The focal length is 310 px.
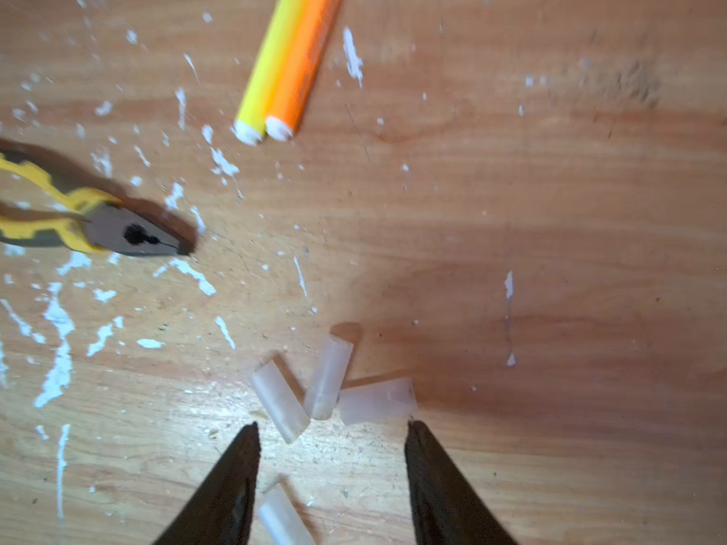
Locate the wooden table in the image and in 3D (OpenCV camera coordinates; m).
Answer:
(569, 236), at (0.097, -0.016, 0.156)

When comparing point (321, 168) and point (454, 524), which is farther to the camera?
point (321, 168)

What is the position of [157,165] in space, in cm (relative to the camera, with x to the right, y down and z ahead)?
(-12.2, -5.9, 16.8)

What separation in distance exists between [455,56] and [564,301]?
127mm

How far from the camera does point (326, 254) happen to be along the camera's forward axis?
0.161 m

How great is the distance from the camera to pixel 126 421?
164mm

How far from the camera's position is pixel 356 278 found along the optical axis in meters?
0.160

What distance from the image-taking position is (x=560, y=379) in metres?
0.154

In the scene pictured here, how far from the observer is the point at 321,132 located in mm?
164

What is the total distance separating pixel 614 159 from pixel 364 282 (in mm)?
130

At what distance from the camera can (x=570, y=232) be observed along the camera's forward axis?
6.13 inches

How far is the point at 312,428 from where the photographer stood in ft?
0.520

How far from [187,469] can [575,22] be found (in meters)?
0.296

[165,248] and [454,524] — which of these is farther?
[165,248]

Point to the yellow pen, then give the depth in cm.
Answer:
[267,71], 15.3 cm

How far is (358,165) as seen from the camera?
16.2cm

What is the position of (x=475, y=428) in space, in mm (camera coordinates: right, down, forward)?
(53, 70, 155)

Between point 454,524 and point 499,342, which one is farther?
point 499,342

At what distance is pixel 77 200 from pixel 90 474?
14.7 centimetres
